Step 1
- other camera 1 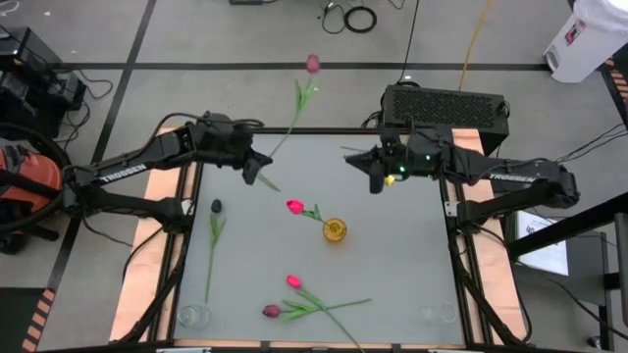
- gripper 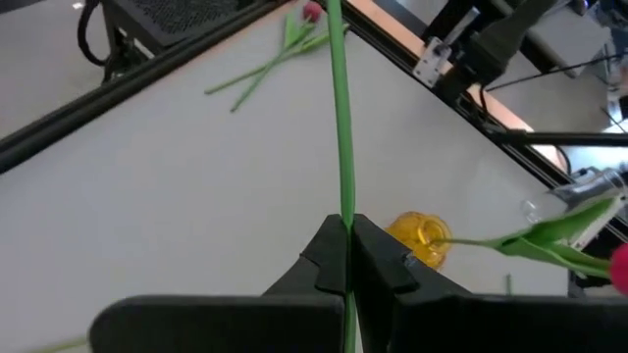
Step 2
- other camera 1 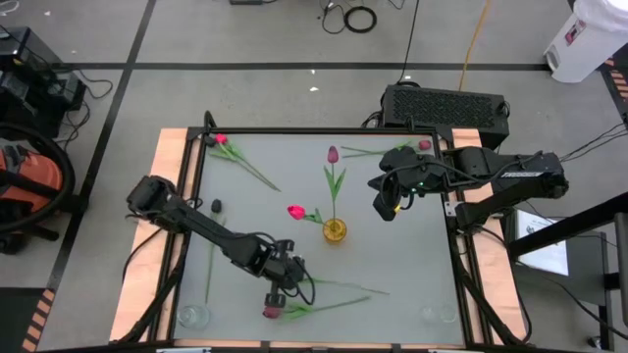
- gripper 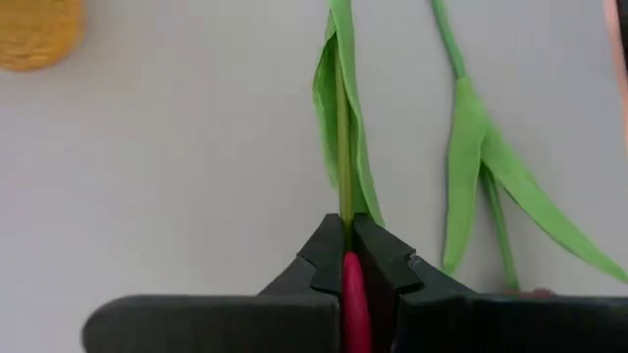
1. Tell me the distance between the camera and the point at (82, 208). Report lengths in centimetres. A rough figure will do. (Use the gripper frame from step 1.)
Roughly 32 cm
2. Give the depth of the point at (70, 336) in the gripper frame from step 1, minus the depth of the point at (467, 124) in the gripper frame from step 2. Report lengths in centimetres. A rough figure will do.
11 cm
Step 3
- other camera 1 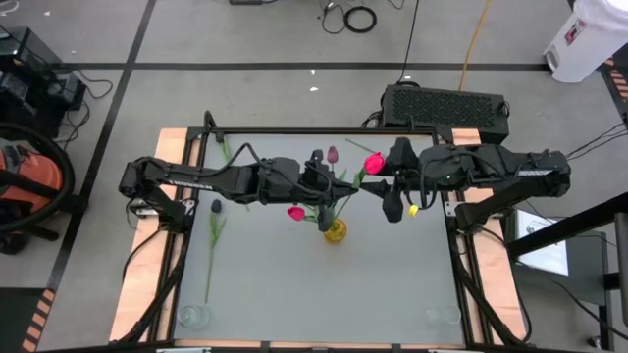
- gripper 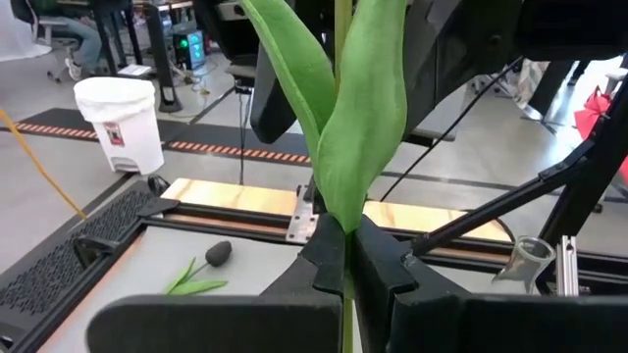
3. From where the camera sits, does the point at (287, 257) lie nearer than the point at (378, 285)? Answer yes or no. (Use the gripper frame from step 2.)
No
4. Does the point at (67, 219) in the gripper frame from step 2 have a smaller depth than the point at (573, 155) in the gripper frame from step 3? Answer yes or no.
Yes
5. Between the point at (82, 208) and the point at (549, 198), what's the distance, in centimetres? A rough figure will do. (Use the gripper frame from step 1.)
Roughly 75 cm
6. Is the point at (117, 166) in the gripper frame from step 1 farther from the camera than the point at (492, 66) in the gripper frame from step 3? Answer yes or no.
Yes
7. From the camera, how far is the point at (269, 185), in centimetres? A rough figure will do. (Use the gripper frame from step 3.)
Roughly 222 cm
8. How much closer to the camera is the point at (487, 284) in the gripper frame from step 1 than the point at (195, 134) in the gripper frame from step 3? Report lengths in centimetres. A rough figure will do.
238 cm
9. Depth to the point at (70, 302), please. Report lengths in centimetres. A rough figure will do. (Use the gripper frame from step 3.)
Roughly 46 cm
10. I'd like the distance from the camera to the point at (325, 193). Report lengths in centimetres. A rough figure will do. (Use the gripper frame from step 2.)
Roughly 16 cm
